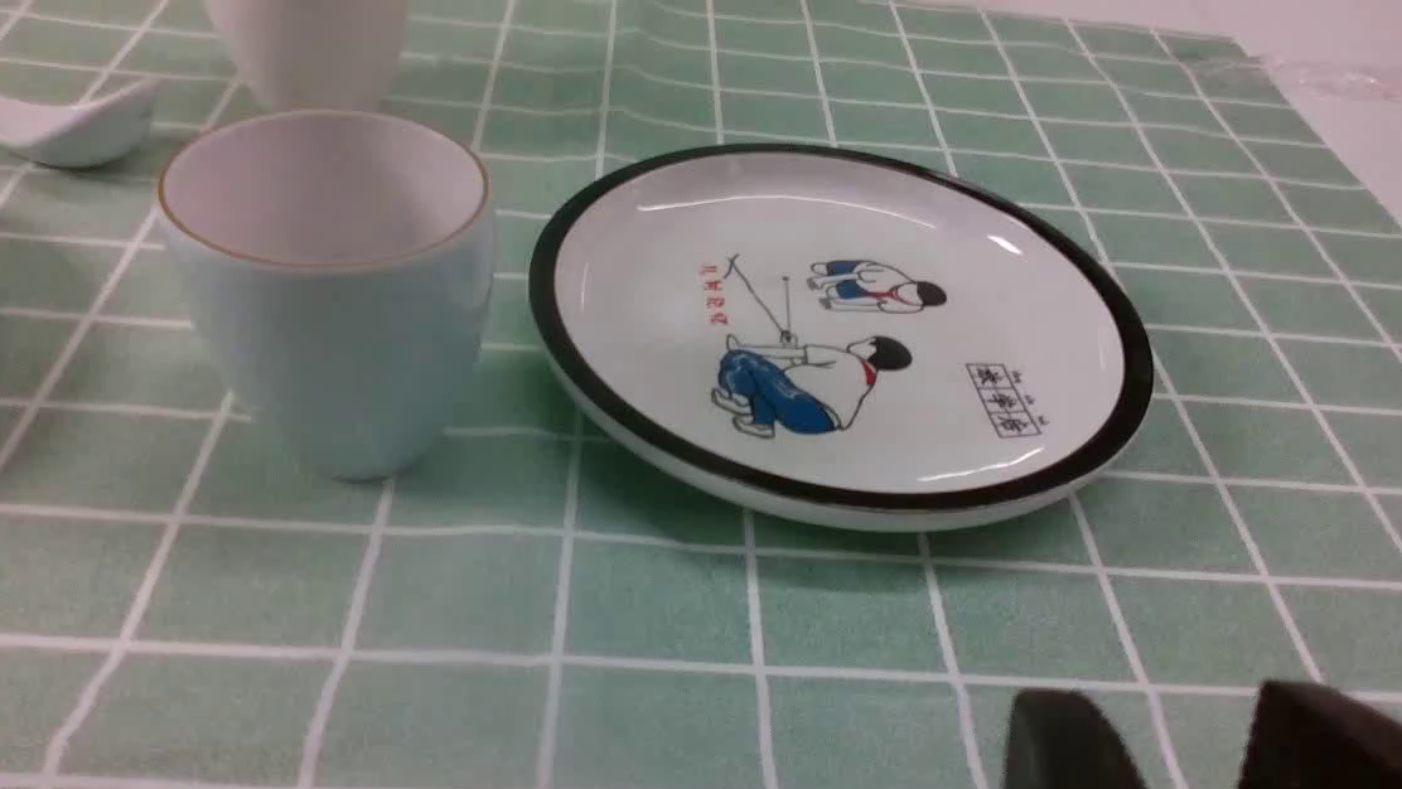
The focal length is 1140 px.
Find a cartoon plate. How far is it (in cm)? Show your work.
Location: (832, 332)
Edges: (532, 262), (1142, 414)
Size in pixels = √((1142 − 532)² + (414 − 262)²) = 629 px
Real size ≈ 18.4 cm
Depth = focal length × real size / size in pixels = 1140 × 18.4 / 629 = 33.3 cm
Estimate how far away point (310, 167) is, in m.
0.29
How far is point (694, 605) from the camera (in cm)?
28.3
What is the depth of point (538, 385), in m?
0.34
